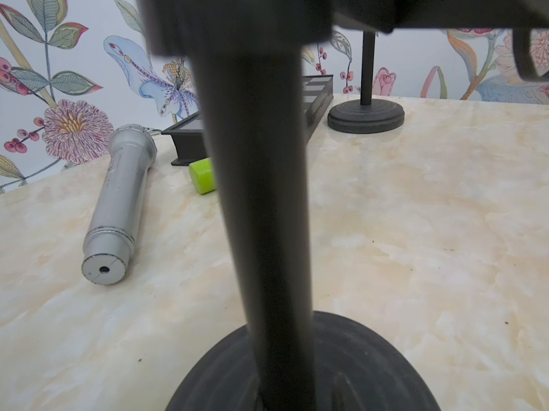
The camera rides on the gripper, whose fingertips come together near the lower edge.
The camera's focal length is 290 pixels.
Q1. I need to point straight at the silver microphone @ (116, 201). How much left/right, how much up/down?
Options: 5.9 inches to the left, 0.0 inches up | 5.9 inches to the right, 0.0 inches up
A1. 5.9 inches to the left, 0.0 inches up

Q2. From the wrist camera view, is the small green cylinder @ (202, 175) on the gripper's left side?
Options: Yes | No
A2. Yes

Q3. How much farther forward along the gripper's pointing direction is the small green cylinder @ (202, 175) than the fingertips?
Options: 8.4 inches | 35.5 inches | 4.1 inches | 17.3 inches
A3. 8.4 inches

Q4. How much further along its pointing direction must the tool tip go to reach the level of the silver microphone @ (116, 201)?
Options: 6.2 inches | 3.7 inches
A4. 6.2 inches

